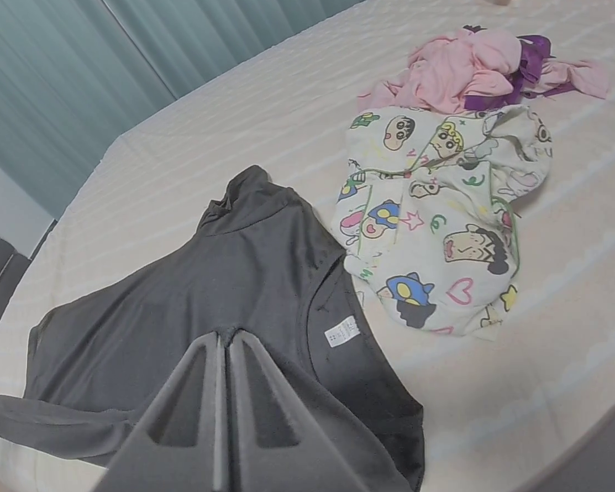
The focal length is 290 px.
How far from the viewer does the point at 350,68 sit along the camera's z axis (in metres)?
0.616

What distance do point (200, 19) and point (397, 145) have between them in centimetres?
142.7

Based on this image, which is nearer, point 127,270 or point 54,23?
point 127,270

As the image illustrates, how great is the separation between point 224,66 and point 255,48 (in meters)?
0.198

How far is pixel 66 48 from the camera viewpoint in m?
0.985

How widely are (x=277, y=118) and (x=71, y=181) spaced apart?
207.8cm

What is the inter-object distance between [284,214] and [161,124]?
927mm

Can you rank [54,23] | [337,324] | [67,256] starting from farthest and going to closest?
[54,23] > [67,256] > [337,324]

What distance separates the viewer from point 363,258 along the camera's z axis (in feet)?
0.966

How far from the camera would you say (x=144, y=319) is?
37.2 cm

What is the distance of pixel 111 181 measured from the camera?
2.651 ft

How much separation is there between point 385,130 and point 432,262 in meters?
0.184

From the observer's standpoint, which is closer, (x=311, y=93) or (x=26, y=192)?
(x=311, y=93)

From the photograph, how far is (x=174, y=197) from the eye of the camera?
0.561m

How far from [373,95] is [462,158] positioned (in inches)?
8.44

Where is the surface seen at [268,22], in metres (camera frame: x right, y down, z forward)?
(-0.135, -1.153, 1.221)

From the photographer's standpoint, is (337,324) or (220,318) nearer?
(337,324)

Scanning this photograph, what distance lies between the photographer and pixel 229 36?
4.000 feet

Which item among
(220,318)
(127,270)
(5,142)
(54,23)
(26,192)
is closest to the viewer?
(220,318)

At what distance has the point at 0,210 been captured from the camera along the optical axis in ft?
4.538

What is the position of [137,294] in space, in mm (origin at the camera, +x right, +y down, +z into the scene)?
(-262, 88, 405)

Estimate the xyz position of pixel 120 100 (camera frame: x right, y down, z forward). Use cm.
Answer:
(-110.0, -87.0, 132.7)

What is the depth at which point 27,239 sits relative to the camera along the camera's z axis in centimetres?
163.2
